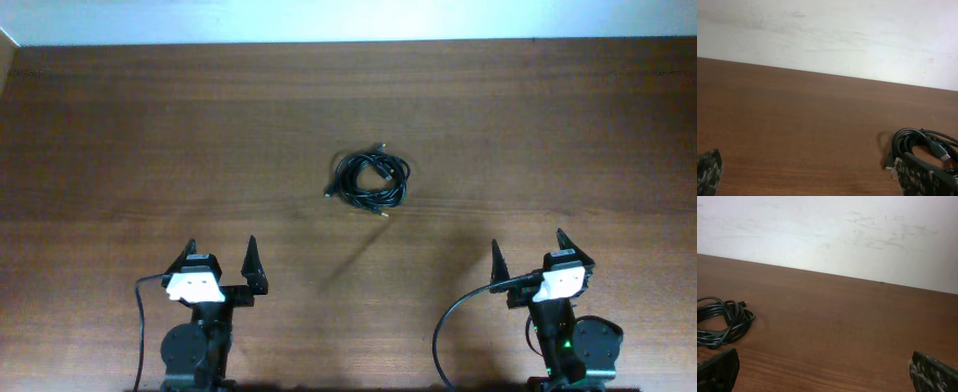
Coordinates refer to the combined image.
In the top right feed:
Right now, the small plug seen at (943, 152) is 35.9 cm from the gripper tips.
